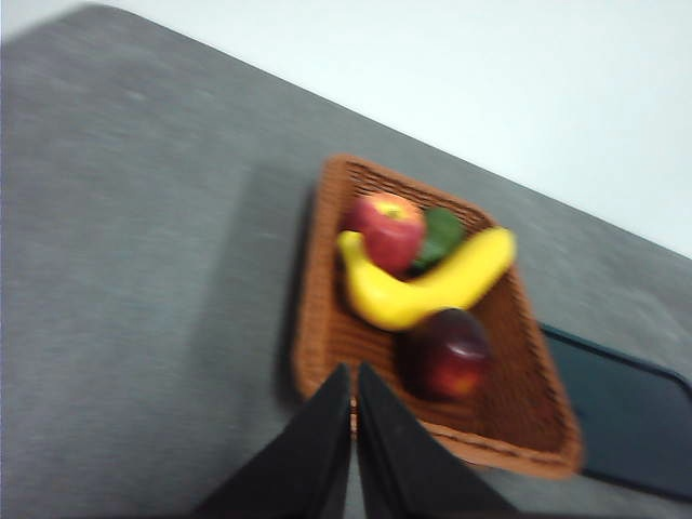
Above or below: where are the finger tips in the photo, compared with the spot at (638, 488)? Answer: In the photo, the finger tips are above the spot at (638, 488).
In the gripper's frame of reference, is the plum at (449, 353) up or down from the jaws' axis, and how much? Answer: The up/down offset of the plum at (449, 353) from the tool axis, in the gripper frame, is 103 millimeters down.
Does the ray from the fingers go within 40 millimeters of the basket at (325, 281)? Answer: no
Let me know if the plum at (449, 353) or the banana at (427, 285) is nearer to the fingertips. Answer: The plum is closer.
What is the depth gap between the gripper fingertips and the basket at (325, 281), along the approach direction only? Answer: Still 195 millimeters.
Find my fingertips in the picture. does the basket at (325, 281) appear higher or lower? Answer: The basket at (325, 281) is higher in the picture.
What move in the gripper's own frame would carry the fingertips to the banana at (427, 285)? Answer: Move 58 millimeters right, 85 millimeters down and 255 millimeters forward.
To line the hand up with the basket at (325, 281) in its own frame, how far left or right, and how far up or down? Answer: The sideways and vertical offset from the gripper's axis to the basket at (325, 281) is 20 millimeters left and 57 millimeters down.
